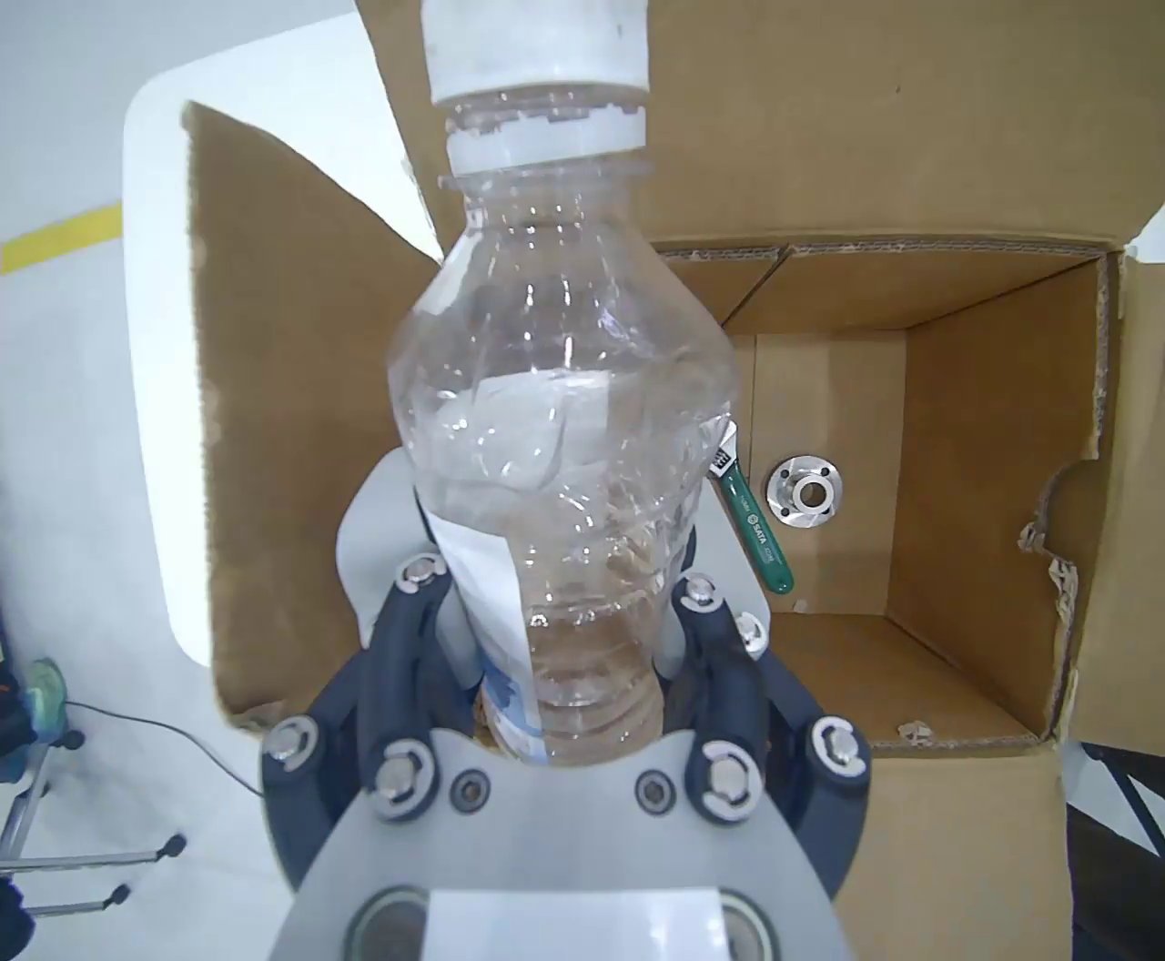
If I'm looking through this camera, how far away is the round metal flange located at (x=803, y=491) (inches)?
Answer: It's about 12in away.
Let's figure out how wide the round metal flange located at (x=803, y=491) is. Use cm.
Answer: That'd be about 5cm.
